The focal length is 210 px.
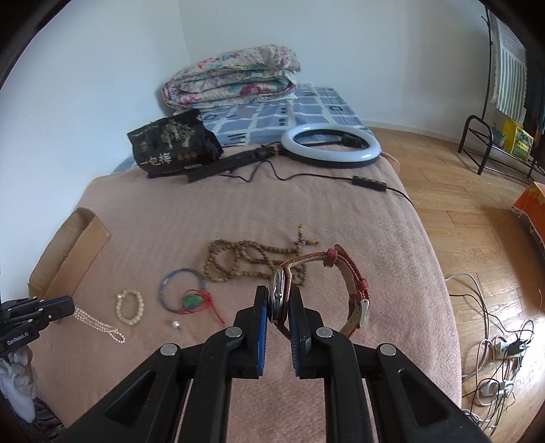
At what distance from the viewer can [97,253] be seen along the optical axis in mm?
335

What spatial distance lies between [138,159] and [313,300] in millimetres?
547

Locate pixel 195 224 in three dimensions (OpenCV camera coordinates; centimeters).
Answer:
(-13.9, -2.3, 35.3)

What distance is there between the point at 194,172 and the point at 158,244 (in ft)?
0.624

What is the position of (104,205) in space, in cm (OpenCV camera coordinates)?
(-49.3, -9.1, 45.7)

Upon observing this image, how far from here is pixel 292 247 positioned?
0.289 meters

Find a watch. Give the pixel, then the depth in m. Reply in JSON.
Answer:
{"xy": [278, 293], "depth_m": 0.110}

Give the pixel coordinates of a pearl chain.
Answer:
(99, 325)

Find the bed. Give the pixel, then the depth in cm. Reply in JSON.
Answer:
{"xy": [238, 211], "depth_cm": 36.0}

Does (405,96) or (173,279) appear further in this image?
(405,96)

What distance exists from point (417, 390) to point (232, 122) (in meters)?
0.896

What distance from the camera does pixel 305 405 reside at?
0.161m

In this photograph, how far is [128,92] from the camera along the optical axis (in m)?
0.648

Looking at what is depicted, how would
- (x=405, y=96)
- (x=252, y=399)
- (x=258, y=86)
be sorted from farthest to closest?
(x=405, y=96)
(x=258, y=86)
(x=252, y=399)

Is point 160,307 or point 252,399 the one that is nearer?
point 252,399

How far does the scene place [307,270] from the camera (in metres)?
0.267

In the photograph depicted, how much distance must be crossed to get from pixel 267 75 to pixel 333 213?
91.3 centimetres

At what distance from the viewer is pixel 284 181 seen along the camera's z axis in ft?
1.326

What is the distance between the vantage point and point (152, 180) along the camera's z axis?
491 millimetres

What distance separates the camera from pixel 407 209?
330 mm
